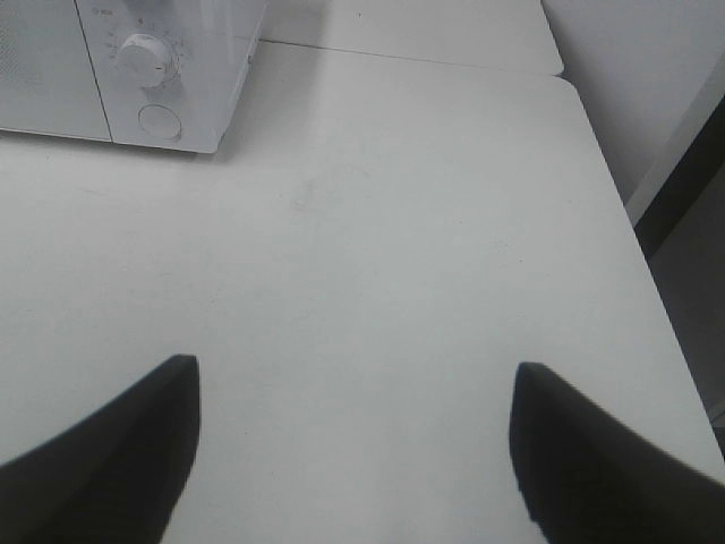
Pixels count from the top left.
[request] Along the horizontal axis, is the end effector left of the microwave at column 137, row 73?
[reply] no
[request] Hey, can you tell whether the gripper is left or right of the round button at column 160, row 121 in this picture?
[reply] right
